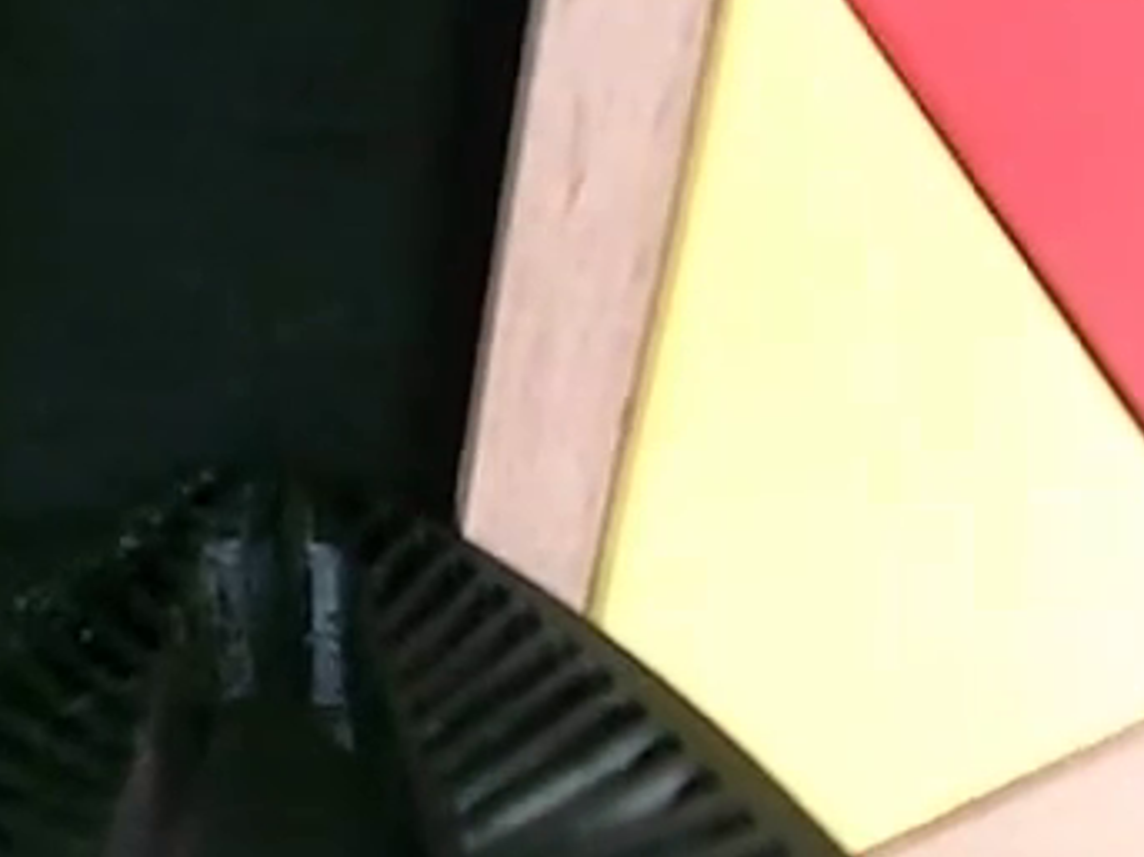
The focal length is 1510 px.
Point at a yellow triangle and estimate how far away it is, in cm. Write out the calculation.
Position in the image: (888, 458)
Endpoints: (602, 551), (1025, 260)
Span in pixels = sqrt((1025 - 602)**2 + (551 - 260)**2) = 513 px
Actual span ~ 3.8 cm
Distance = focal length * actual span / span in pixels = 1510 * 3.8 / 513 = 11.2 cm
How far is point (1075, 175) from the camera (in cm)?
10.5
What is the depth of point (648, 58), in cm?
10.3
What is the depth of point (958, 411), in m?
0.11
